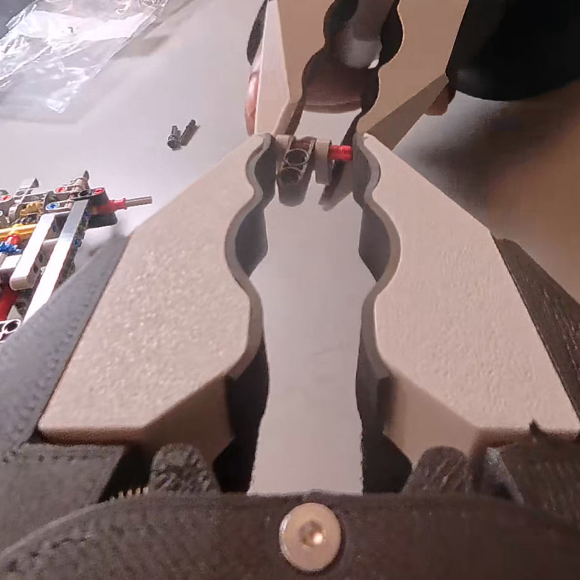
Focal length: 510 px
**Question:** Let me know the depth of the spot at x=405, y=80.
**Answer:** Its depth is about 0.161 meters.

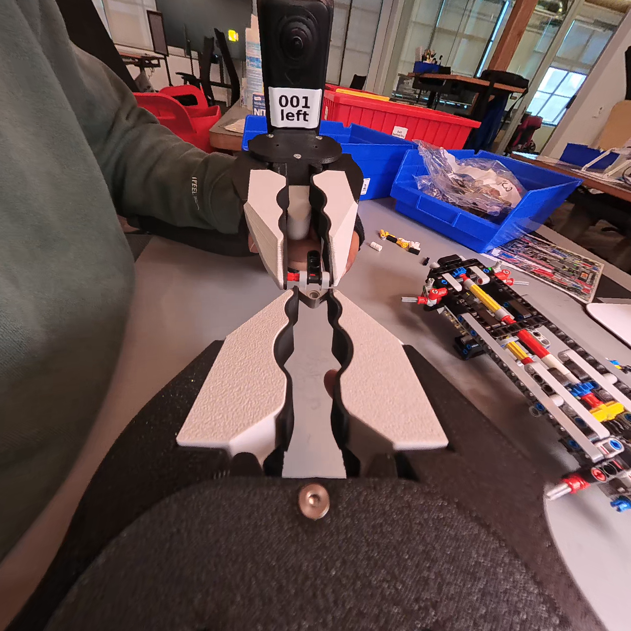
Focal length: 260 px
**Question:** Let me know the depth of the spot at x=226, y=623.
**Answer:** Its depth is about 0.037 meters.

